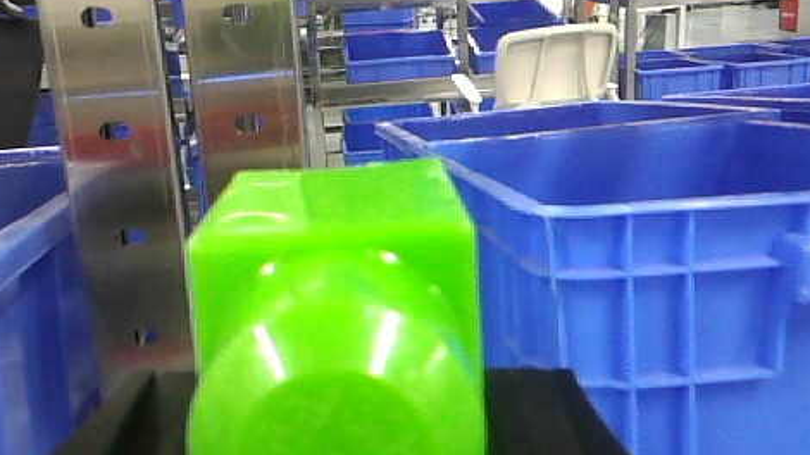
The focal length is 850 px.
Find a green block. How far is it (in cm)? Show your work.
Position in the image: (336, 419)
Edge pixels: (196, 402), (482, 397)
Span in the image = sqrt((482 - 196)^2 + (402 - 397)^2) = 286 px
Real span: about 2.9 cm
Distance = focal length * real span / span in the image = 850 * 2.9 / 286 = 8.6 cm
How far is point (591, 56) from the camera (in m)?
2.456
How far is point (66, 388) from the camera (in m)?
0.403
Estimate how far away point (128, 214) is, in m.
0.386
